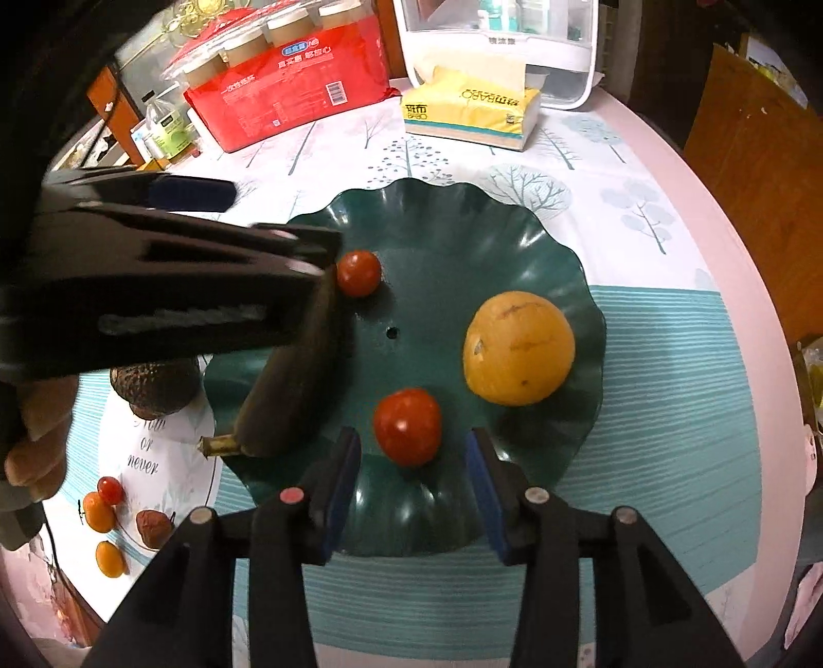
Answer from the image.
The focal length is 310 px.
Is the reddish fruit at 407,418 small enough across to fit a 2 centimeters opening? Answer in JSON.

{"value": false}

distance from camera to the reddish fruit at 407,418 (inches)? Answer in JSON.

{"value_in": 5.4}

